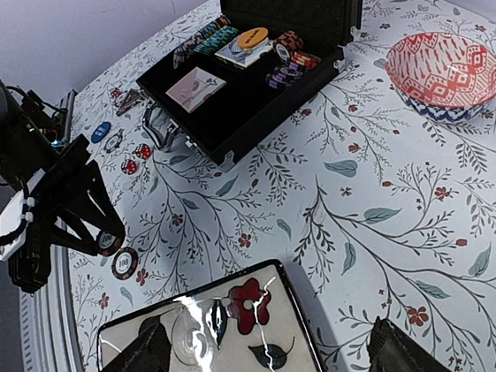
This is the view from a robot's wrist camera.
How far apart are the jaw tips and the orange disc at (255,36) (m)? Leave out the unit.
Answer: 0.403
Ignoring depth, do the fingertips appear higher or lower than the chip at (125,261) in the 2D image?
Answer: lower
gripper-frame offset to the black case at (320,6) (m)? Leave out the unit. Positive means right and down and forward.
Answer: [0.069, -0.151, 0.333]
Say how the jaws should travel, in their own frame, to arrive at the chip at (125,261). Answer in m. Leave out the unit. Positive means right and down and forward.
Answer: [-0.159, 0.122, 0.181]
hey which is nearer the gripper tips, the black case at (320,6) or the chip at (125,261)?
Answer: chip
